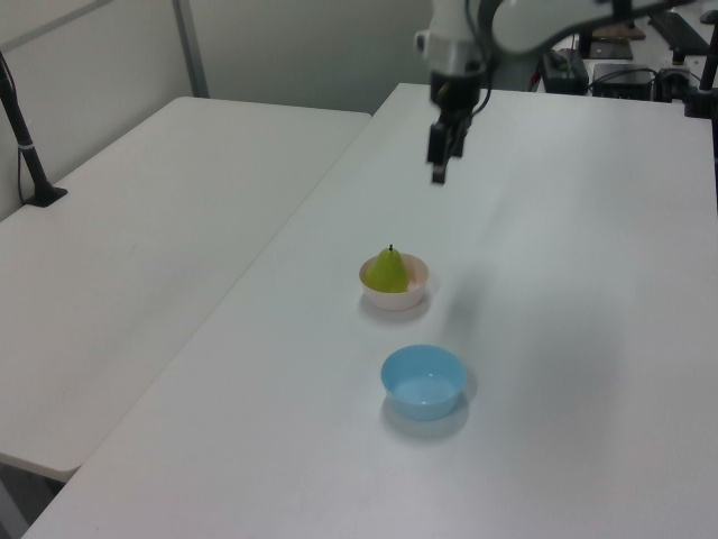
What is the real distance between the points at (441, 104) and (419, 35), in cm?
11.4
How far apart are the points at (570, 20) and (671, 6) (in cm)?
11.0
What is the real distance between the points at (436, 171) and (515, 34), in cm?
26.9
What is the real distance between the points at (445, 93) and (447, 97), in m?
0.005
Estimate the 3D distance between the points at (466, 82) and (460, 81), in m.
0.008
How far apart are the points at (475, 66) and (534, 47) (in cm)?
12.8
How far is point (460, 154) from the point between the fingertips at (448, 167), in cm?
4.4
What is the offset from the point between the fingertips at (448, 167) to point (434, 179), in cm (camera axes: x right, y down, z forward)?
-2.6, 2.3, -4.3
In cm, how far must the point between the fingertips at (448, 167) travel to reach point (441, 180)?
5.6
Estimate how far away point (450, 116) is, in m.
0.995
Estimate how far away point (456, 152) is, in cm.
111.6
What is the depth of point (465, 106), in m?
0.986
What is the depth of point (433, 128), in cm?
98.3
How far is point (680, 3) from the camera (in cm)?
77.3
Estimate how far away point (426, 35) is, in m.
0.977
